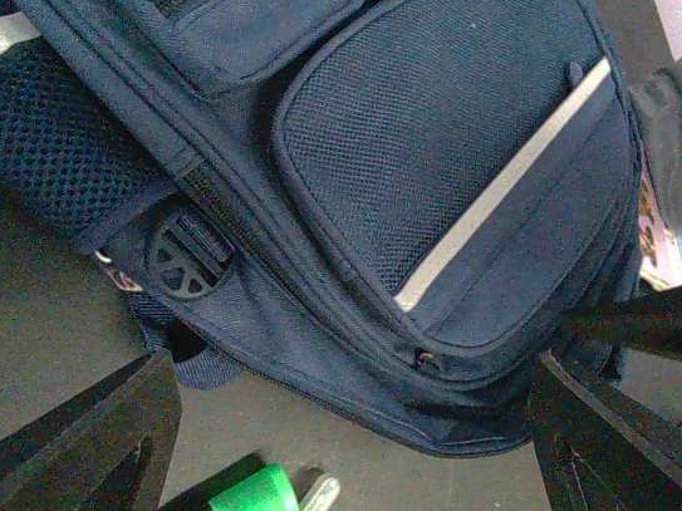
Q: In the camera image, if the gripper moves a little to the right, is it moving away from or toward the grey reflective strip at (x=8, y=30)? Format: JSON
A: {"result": "away from"}
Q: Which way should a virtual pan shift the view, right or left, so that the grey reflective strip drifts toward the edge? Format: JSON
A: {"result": "right"}
